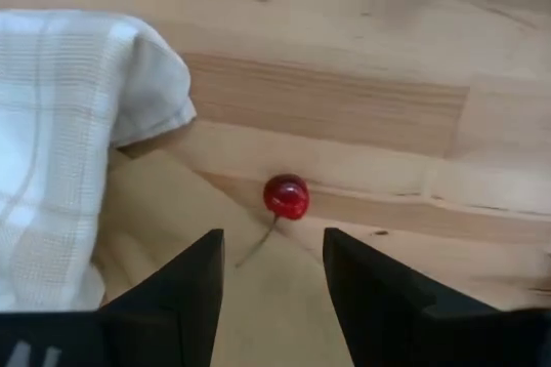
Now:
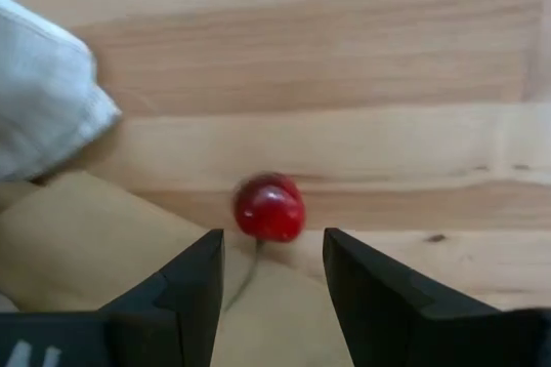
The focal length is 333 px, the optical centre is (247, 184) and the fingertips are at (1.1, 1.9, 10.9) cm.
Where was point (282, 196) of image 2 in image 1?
[297, 191]
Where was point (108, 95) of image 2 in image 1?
[192, 103]
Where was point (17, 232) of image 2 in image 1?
[124, 189]
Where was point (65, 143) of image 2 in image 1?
[154, 128]
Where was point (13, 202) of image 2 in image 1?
[118, 165]
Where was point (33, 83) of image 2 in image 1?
[158, 90]
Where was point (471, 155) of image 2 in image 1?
[411, 185]
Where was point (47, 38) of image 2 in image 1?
[174, 64]
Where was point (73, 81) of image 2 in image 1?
[178, 92]
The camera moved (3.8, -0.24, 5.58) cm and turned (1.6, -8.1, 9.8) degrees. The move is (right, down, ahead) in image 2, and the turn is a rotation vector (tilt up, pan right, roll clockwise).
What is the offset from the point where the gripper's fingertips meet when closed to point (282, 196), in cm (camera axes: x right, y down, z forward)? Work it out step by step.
Match in image 1: (297, 191)
Lens distortion: small
Corrected for the turn = (297, 191) rotated by (-1.6, 8.1, -9.8) degrees = (348, 188)
Shift in x = 348 − 282 = 66 px
Pixels from centre = 348 − 247 = 101 px
Depth = (focal length × move right − pixels from centre × move ahead) / shift = (333 × 3.8 − 101 × 5.58) / 66 = (1265.4 − 563.58) / 66 = 701.82 / 66 = 10.6 cm
Right of the camera = (x − centre x) × depth / focal length = (282 − 247) × 10.6 / 333 = 1.1 cm
Down from the camera = (y − centre y) × depth / focal length = (196 − 184) × 10.6 / 333 = 0.4 cm
From the fingertips = (right, down, depth) − fingertips = (1.1, 0.4, 10.6) − (1.1, 1.9, 10.9) = (0.0, -1.5, -0.3) cm
If I closed now, would that point be between the fingertips? maybe
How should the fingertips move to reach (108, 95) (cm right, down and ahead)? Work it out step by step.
Match in image 1: (192, 103)
Lens distortion: small
Corrected for the turn = (192, 103) rotated by (-1.6, 8.1, -9.8) degrees = (228, 120)
Shift in x = 228 − 108 = 120 px
Pixels from centre = 228 − 247 = -19 px
Depth = (focal length × move right − pixels from centre × move ahead) / shift = (333 × 3.8 − (-19) × 5.58) / 120 = (1265.4 − (-106.02)) / 120 = 1371.42 / 120 = 11.4 cm
Right of the camera = (x − centre x) × depth / focal length = (108 − 247) × 11.4 / 333 = -4.8 cm
Down from the camera = (y − centre y) × depth / focal length = (95 − 184) × 11.4 / 333 = -3.0 cm
From the fingertips = (right, down, depth) − fingertips = (-4.8, -3.0, 11.4) − (1.1, 1.9, 10.9) = (-5.9, -4.9, 0.5) cm
If I closed now, would that point be between the fingertips? no
